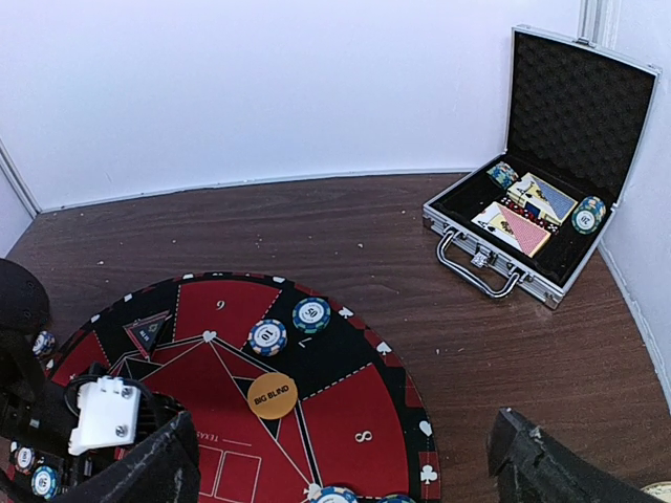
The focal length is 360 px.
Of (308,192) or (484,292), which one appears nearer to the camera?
(484,292)

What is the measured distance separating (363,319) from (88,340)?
1.163 feet

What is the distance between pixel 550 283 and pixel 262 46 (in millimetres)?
486

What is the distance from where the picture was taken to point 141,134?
553mm

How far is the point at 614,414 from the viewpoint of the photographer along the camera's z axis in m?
0.24

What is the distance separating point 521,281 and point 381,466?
236 millimetres

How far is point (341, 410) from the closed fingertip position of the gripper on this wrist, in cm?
22.4

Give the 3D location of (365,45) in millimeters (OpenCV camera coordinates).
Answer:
(35, -286, 445)

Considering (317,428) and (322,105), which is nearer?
(317,428)

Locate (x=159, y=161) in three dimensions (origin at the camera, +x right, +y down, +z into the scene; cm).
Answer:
(-33.7, -16.1, 59.2)

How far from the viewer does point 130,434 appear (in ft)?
0.53

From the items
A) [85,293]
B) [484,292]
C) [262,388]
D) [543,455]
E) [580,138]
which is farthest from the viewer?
[85,293]

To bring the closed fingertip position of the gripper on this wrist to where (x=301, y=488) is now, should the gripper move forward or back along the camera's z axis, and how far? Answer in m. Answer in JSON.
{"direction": "forward", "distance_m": 0.154}

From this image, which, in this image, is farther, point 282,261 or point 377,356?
point 282,261

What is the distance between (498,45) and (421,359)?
0.44 m

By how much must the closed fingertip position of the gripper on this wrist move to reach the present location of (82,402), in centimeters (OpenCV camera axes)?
(-17.7, 5.0, 8.9)

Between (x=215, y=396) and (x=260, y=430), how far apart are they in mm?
61

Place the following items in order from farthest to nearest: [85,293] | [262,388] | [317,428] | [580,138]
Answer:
[85,293] → [580,138] → [262,388] → [317,428]

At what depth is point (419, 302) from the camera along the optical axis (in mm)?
377

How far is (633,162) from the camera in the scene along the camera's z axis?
0.35 metres

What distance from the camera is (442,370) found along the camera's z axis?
31.5 cm

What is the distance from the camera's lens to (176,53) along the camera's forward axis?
45.6 centimetres

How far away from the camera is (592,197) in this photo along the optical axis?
40.5 centimetres

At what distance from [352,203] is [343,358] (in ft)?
0.82

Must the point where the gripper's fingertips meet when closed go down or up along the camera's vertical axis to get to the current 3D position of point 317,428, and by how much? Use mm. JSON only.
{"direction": "down", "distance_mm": 104}

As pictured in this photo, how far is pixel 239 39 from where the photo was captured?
444mm

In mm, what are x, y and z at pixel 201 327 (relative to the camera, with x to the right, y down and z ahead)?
(-158, 90, 378)
